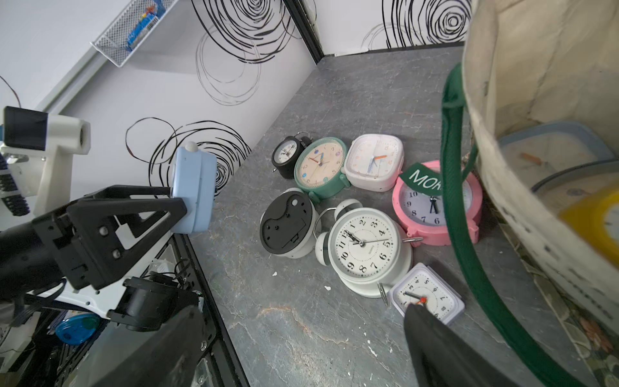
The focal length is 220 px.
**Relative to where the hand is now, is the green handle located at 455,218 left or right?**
right

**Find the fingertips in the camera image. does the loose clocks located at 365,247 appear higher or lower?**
higher

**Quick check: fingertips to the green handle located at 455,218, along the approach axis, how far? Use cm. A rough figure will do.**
10

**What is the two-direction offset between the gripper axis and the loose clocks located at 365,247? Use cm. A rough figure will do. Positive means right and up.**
(+9, -11)

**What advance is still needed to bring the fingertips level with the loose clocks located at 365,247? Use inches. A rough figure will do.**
7

